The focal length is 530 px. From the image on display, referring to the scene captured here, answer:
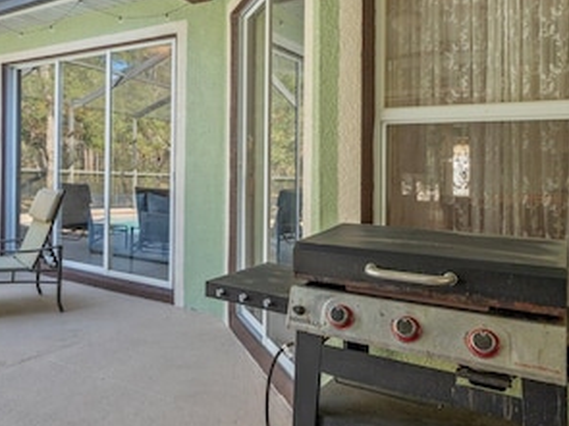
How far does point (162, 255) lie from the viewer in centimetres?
503

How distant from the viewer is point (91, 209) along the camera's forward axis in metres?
5.25

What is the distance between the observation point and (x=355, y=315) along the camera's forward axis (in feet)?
5.42

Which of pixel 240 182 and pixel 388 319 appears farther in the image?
pixel 240 182

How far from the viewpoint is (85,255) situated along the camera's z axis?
211 inches

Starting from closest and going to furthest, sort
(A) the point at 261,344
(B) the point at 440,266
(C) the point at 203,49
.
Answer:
(B) the point at 440,266 < (A) the point at 261,344 < (C) the point at 203,49

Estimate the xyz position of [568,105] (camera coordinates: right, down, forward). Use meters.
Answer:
(0.97, -0.40, 2.08)

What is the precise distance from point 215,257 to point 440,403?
8.77 ft

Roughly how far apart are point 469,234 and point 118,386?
197cm

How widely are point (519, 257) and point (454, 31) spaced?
1.05 m

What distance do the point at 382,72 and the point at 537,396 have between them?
1.31 m

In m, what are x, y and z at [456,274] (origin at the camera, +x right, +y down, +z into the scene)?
(0.43, 0.15, 1.55)

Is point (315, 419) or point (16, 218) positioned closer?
point (315, 419)

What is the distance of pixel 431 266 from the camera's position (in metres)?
1.57

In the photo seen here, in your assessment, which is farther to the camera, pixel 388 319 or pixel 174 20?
pixel 174 20

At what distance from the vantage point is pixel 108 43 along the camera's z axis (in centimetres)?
478

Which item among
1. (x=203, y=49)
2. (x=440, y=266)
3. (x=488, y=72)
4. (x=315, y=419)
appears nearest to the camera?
(x=440, y=266)

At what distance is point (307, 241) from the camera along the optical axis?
1.70m

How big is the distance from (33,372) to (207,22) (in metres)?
2.95

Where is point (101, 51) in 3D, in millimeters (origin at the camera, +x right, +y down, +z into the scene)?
(-1853, -1633, 4909)

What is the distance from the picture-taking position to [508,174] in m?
2.21

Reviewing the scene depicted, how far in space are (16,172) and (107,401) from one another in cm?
406

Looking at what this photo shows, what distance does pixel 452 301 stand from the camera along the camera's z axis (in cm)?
158
